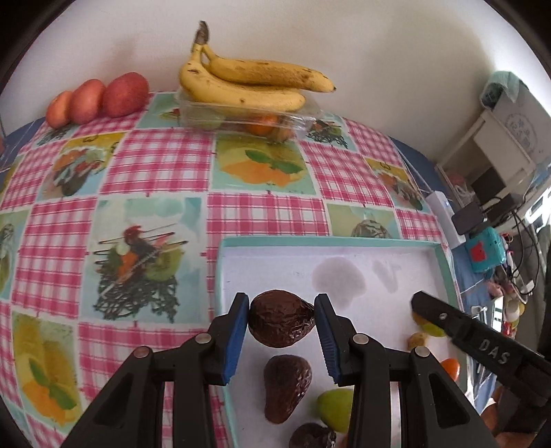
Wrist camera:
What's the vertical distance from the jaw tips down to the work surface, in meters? The tips are 0.037 metres up.
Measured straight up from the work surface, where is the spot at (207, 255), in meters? It's 0.000 metres up.
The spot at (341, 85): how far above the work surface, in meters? Its height is 0.053 metres.
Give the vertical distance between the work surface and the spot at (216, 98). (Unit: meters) It's 0.053 metres up.
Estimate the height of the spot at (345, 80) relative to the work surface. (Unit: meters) Its height is 0.065 metres.
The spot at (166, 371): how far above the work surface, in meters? Its height is 0.083 metres.
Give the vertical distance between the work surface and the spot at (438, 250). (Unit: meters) It's 0.018 metres up.
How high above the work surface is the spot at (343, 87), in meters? It's 0.050 metres up.
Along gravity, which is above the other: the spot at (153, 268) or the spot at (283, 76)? The spot at (283, 76) is higher.
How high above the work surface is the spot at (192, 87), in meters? Its height is 0.061 metres.
